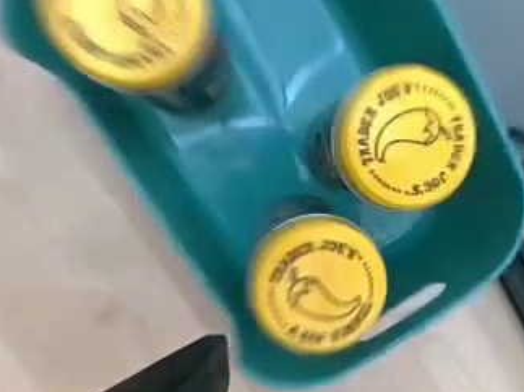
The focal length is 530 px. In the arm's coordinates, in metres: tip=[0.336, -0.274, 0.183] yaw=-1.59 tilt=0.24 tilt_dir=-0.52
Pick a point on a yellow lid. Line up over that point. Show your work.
Yellow lid: pixel (318, 281)
Where the gripper would land: (343, 286)
Offset right in the image ≈ -0.008 m
Offset up in the image ≈ 0.002 m
Image right, in the arm's axes = (cos(yaw), sin(yaw)) = (cos(-1.59), sin(-1.59)) = (-0.019, -1.000)
Image up, in the arm's axes = (-sin(yaw), cos(yaw)) = (1.000, -0.019)
Move = offset right * image right + offset up * image up = -0.008 * (-0.019, -1.000) + 0.002 * (1.000, -0.019) = (0.002, 0.008) m
Target = tip + move = (0.336, -0.274) + (0.002, 0.008) = (0.338, -0.266) m
Length of the move = sqrt(0.002^2 + 0.008^2) = 0.008 m
Lined up to begin with (within 0.02 m)? 0.008 < 0.02, so yes
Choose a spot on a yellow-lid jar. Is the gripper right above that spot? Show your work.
Yellow-lid jar: pixel (396, 146)
Where the gripper would land: (343, 286)
Offset right in the image ≈ 0.017 m
Offset up in the image ≈ 0.047 m
Image right, in the arm's axes = (cos(yaw), sin(yaw)) = (cos(-1.59), sin(-1.59)) = (-0.019, -1.000)
Image up, in the arm's axes = (-sin(yaw), cos(yaw)) = (1.000, -0.019)
Move = offset right * image right + offset up * image up = 0.017 * (-0.019, -1.000) + 0.047 * (1.000, -0.019) = (0.047, -0.018) m
Target = tip + move = (0.336, -0.274) + (0.047, -0.018) = (0.383, -0.292) m
Length of the move = sqrt(0.047^2 + (-0.018)^2) = 0.050 m
Lined up (within 0.02 m)? 0.050 >= 0.02, so no
